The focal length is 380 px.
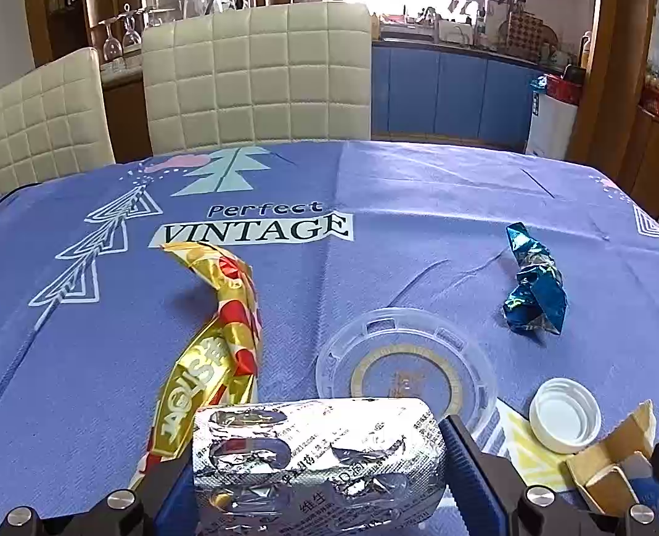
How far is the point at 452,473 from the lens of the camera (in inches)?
3.64

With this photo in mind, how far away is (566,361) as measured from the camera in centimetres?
18.7

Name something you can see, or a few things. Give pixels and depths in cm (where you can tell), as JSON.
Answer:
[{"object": "silver foil blister pack", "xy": [319, 464], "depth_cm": 9.1}, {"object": "clear round plastic lid", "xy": [407, 377]}, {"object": "bench", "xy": [423, 195], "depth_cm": 34.1}]

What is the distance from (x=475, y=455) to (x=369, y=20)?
0.63m

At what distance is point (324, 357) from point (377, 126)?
2902mm

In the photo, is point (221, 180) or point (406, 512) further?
point (221, 180)

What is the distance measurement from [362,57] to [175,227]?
430mm

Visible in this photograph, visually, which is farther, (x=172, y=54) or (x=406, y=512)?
(x=172, y=54)

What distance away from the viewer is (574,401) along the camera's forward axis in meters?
0.16

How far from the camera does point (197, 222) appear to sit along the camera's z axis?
12.40 inches

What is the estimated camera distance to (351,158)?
411 millimetres

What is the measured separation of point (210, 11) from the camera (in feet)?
3.99

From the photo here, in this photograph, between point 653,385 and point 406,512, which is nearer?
point 406,512

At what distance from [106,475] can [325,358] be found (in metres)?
0.13

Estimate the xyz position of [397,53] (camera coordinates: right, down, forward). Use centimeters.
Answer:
(48.7, -160.0, 245.6)

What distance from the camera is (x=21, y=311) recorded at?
0.23m

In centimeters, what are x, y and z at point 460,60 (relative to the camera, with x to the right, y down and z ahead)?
(96.4, -160.0, 243.2)

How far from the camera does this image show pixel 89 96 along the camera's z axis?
546 millimetres
